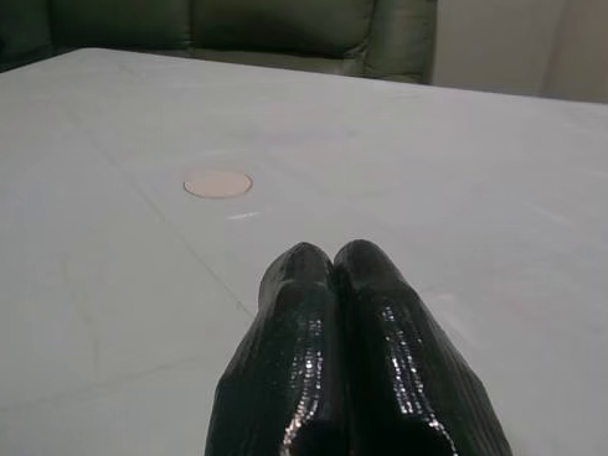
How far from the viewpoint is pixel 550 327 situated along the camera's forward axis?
245mm

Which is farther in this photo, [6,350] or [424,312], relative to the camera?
[6,350]

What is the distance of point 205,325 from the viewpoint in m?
0.23

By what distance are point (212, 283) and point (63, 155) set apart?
0.686ft

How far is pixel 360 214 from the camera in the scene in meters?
0.34

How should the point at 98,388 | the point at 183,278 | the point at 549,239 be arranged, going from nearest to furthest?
the point at 98,388 < the point at 183,278 < the point at 549,239

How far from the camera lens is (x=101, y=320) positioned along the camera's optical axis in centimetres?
22.7

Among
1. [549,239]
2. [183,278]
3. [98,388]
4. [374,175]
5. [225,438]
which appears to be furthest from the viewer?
[374,175]

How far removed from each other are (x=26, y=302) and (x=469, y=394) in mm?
229

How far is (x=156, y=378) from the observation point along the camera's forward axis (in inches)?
7.86

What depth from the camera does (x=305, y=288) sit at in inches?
2.96

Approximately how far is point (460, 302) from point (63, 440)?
0.19 metres

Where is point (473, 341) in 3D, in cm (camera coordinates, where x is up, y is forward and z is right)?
(-5.3, 23.4, 7.8)

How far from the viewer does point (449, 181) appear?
0.39 m

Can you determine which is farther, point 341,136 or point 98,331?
point 341,136

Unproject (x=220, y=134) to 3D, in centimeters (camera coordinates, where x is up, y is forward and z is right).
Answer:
(8.4, 45.6, -7.7)

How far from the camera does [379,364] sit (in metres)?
0.06

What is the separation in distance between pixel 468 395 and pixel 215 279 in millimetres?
207

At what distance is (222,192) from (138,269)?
10.2 centimetres

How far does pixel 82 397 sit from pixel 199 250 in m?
0.11

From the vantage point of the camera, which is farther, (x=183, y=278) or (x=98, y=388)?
(x=183, y=278)

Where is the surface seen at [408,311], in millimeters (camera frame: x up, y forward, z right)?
(-12, 71, 15)

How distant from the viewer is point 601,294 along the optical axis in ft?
0.89
